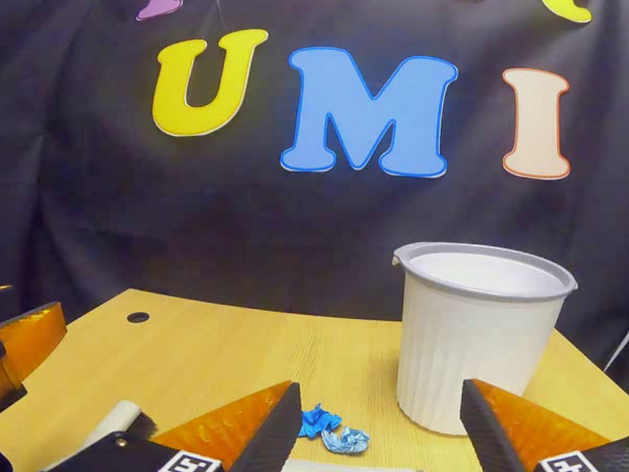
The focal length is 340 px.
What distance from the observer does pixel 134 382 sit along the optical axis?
0.41 metres

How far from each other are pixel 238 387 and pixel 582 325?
80.1 cm

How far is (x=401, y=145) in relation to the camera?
60.6cm

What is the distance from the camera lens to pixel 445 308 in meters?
0.29

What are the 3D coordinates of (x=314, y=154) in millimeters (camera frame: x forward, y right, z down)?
(635, -4, -180)

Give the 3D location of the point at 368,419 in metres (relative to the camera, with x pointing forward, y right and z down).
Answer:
(0.374, 0.059, 0.274)

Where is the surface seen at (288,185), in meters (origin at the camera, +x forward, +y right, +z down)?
(0.653, -0.054, -0.112)

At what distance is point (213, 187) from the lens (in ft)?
2.21

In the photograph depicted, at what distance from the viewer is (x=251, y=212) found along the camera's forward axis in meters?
0.67

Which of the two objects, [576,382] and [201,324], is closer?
[576,382]

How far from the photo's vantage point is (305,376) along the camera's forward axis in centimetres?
47.4

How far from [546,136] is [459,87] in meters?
0.23

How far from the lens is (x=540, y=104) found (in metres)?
0.54

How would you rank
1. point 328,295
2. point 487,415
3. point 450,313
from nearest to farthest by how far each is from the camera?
point 487,415 < point 450,313 < point 328,295

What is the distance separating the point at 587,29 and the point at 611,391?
37.28 inches

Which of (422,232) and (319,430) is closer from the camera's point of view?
(319,430)

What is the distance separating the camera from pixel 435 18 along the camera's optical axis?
1.771ft

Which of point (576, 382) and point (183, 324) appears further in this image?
point (183, 324)

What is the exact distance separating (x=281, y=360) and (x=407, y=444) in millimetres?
261

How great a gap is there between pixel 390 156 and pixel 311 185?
0.545 feet

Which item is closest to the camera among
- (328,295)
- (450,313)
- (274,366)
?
(450,313)

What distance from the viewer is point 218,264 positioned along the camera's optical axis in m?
0.70

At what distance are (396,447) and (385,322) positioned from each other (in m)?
0.36
